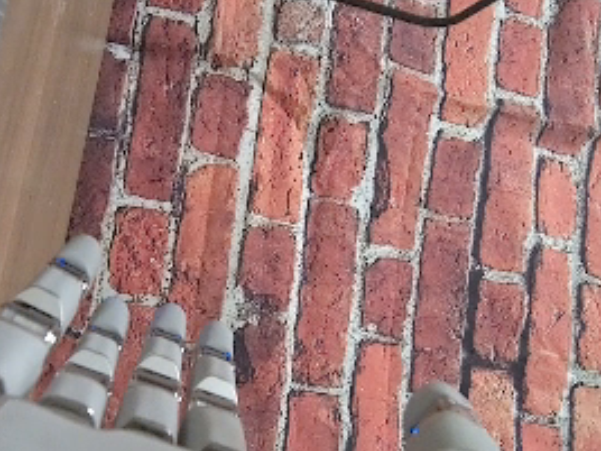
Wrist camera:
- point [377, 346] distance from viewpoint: 0.555 m.
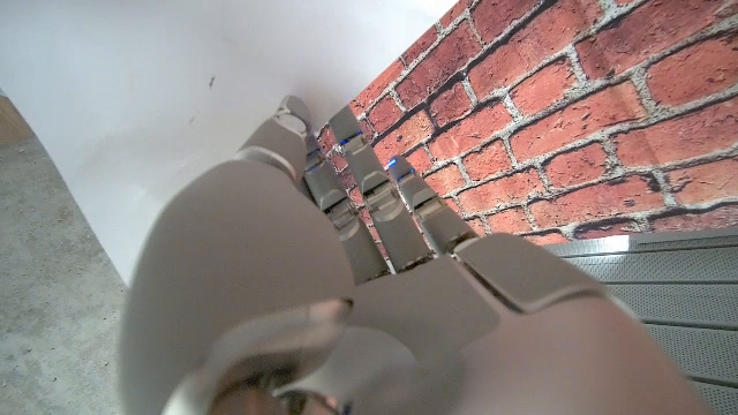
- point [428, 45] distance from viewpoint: 0.489 m.
